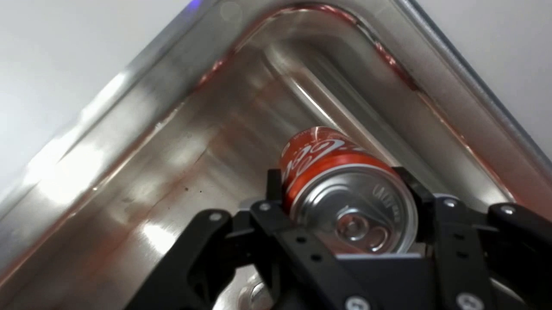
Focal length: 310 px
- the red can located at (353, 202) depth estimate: 13.9 centimetres
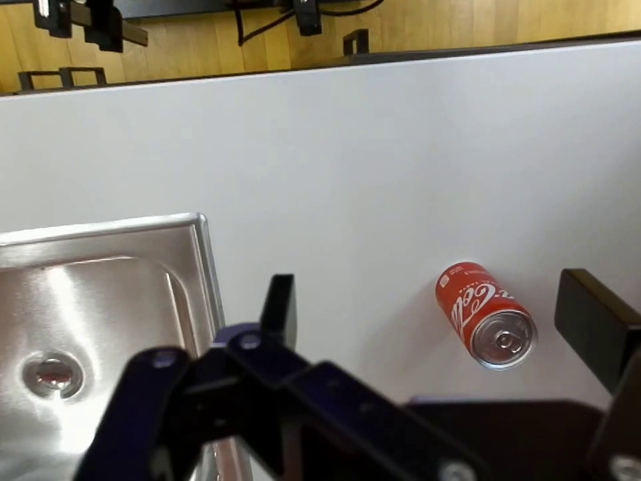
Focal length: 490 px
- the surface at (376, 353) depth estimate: 49.8 centimetres
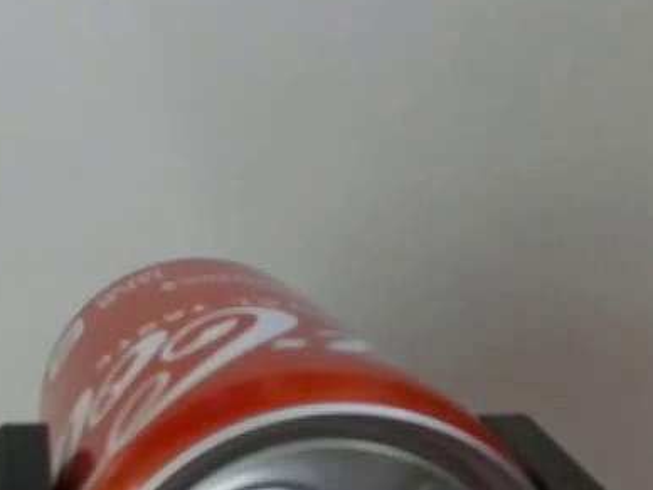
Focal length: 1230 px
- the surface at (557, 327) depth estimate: 37.2 centimetres
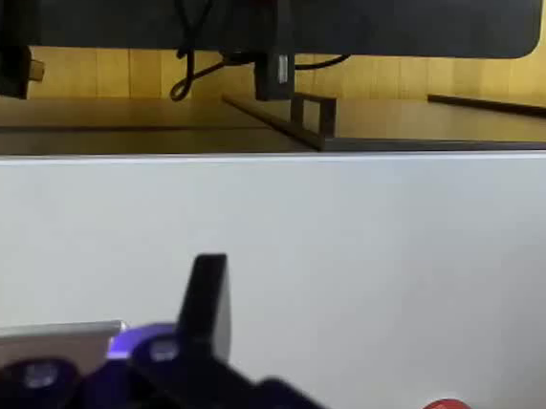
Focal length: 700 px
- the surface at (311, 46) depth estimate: 55.3 centimetres
